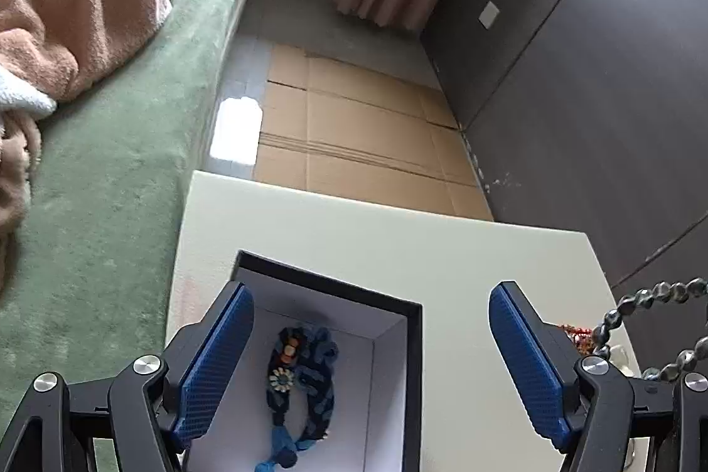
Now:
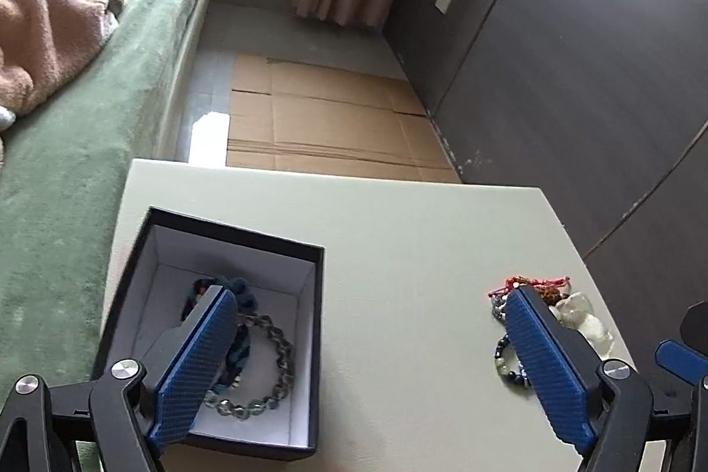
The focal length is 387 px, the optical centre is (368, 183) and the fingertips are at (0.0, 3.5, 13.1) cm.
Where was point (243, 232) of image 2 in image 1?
[336, 282]
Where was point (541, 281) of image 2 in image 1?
[583, 330]
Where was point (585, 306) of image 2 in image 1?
[622, 358]
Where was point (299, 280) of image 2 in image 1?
[383, 328]
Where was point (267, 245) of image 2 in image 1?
[361, 298]
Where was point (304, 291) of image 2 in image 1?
[385, 339]
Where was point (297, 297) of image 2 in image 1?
[373, 342]
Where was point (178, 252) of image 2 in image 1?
[265, 295]
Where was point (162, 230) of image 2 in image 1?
[250, 274]
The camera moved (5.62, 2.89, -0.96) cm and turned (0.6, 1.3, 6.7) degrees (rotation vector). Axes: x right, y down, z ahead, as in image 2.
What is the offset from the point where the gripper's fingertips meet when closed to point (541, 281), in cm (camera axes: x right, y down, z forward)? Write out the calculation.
Match in image 1: (583, 330)
Lens distortion: too large to triangulate
Estimated depth: about 32.8 cm
Right of the camera: about 16.2 cm
Down from the camera: about 9.1 cm
Offset = (right, down, depth) - fingertips = (16.2, 9.1, 32.8) - (0.0, 3.5, 13.1) = (16.2, 5.6, 19.7) cm
Between the fingers? no
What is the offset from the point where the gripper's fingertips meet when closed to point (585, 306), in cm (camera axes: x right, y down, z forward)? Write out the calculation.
Match in image 1: (622, 358)
Lens distortion: too large to triangulate
Estimated depth: about 28.9 cm
Right of the camera: about 19.0 cm
Down from the camera: about 10.8 cm
Offset = (right, down, depth) - fingertips = (19.0, 10.8, 28.9) - (0.0, 3.5, 13.1) = (19.0, 7.3, 15.8) cm
Between the fingers? no
